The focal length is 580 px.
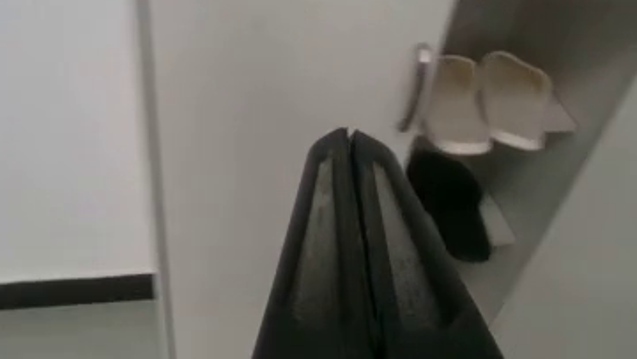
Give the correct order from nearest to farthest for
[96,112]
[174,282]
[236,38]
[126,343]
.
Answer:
[236,38]
[174,282]
[96,112]
[126,343]

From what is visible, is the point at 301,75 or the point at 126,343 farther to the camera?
the point at 126,343

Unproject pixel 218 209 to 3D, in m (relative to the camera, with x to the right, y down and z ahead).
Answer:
(-0.096, 0.029, 0.549)

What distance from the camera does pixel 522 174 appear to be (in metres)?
0.79

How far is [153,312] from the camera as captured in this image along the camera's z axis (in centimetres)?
103.7

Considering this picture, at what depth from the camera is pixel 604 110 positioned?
63.1 centimetres

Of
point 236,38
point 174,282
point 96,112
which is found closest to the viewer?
point 236,38

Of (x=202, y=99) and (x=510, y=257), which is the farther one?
(x=510, y=257)

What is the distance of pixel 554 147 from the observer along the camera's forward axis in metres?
0.72

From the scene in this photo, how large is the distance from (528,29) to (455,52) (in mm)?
99

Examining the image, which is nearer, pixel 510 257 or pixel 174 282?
pixel 174 282

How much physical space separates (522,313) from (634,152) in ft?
0.98

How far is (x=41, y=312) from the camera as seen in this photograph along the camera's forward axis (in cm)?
100.5

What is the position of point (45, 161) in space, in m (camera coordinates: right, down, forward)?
(-0.389, -0.025, 0.812)

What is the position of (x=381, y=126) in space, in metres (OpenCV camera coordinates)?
(0.056, -0.048, 0.524)

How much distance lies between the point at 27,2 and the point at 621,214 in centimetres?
71.1

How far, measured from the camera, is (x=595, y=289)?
0.71m

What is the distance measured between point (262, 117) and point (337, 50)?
84 millimetres

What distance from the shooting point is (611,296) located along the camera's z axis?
694mm

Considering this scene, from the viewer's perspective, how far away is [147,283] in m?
1.02

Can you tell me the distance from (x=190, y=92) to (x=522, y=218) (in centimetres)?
53.0

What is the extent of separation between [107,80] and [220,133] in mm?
334

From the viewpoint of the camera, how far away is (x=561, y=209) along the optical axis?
69.2cm
